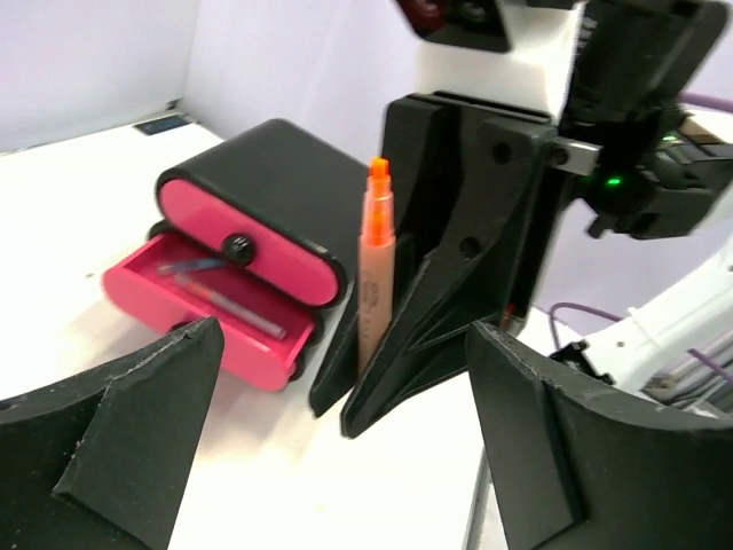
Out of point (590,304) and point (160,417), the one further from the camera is point (590,304).
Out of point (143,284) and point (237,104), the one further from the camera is point (237,104).
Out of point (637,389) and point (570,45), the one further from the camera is point (637,389).
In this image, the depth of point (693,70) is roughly 0.209 metres.
